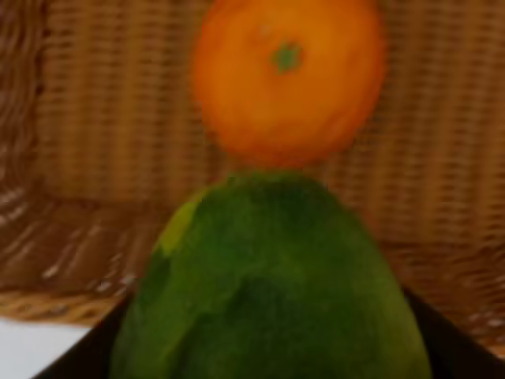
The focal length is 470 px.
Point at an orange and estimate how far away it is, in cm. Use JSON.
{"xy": [288, 75], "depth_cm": 17.0}
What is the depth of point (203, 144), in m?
0.232
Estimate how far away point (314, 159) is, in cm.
19.0
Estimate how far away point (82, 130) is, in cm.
23.0
